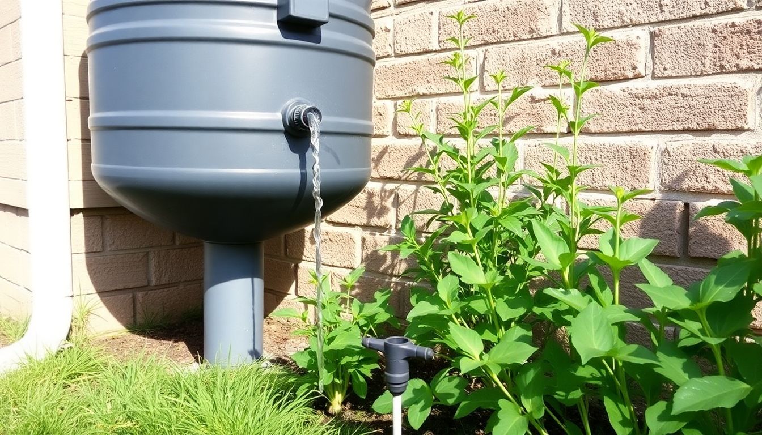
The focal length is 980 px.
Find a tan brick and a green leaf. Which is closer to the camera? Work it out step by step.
Tan brick: pixel (672, 106), depth: about 110.9 cm
Green leaf: pixel (708, 394), depth: about 84.9 cm
Depths: 84.9 < 110.9
Closer to the camera: green leaf
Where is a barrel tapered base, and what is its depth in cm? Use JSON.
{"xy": [232, 303], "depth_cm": 126.6}
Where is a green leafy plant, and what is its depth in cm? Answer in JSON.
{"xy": [341, 339], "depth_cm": 110.3}
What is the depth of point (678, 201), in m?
1.11
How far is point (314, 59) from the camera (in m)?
1.14
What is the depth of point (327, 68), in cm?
115.1
